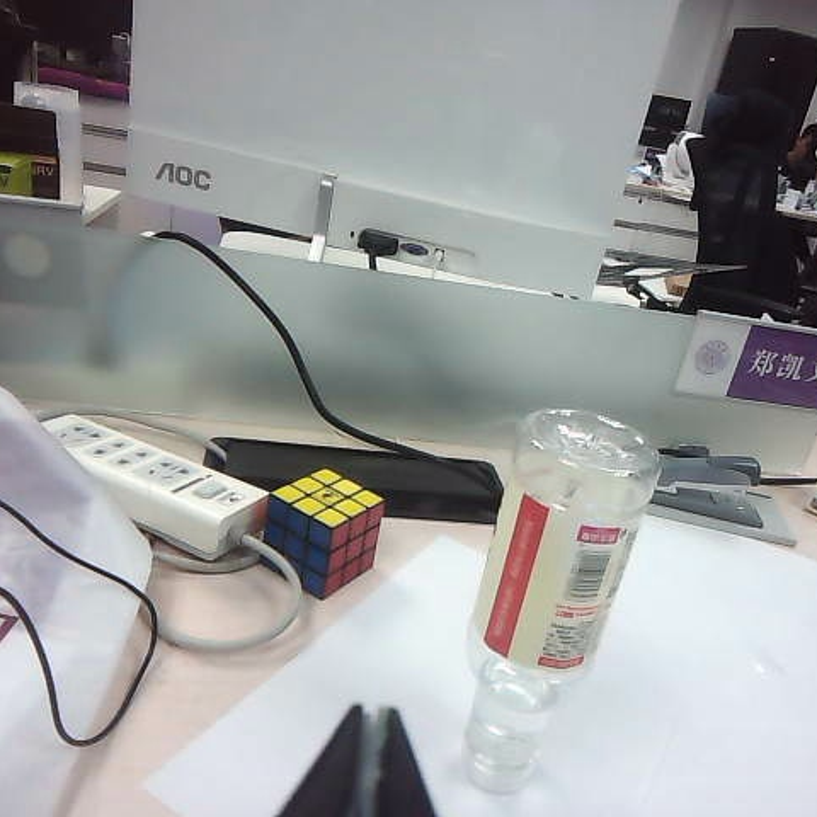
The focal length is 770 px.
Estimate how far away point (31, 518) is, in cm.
46.6
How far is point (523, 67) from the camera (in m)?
0.779
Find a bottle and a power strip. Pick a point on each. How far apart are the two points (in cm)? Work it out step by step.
Bottle: at (557, 571), depth ≈ 33.8 cm
Power strip: at (147, 485), depth ≈ 53.0 cm
Gap across the image ≈ 25.4 cm
Depth gap = 53.0 − 33.8 = 19.2 cm
Straight-line distance = √(gap across the image² + depth gap²) = √(25.4² + 19.2²) = 31.8 cm
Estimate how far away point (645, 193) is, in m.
3.653
